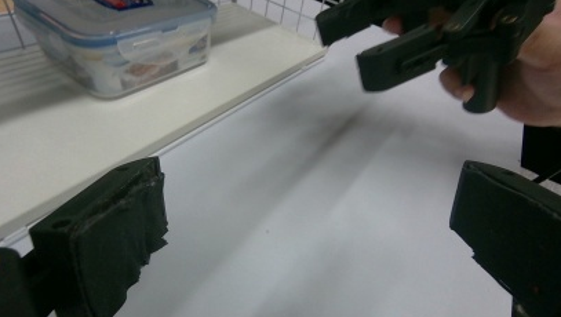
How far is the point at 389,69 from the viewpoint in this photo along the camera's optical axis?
0.15 m

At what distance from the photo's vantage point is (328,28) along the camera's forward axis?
0.720ft

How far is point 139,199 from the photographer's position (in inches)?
3.03

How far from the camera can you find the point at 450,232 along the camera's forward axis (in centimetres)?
21.1

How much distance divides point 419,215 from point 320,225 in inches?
3.10

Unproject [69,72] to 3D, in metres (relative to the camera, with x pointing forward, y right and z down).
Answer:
(0.214, -0.153, -0.063)

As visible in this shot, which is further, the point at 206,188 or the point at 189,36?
the point at 189,36

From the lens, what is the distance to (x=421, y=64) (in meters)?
0.15

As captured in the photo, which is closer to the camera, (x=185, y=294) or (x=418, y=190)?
(x=185, y=294)

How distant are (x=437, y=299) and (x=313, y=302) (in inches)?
2.95

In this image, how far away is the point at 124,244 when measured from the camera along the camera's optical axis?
0.07m

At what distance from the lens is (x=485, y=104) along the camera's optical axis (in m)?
0.23

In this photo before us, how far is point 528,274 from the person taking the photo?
68 mm

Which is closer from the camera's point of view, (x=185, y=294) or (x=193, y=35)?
(x=185, y=294)

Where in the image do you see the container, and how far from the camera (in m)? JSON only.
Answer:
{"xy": [117, 42], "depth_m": 0.191}

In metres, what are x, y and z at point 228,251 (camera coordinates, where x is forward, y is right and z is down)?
(0.169, -0.030, 0.053)

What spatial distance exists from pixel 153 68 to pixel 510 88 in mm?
269

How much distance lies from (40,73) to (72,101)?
4.5cm
